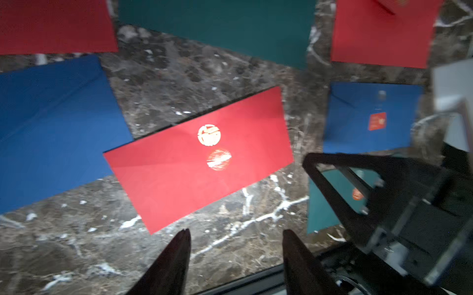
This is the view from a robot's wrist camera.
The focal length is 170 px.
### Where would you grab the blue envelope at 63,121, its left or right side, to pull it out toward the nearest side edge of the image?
left

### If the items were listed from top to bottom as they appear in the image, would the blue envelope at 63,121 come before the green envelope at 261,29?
no

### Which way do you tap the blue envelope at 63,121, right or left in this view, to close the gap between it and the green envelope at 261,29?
right

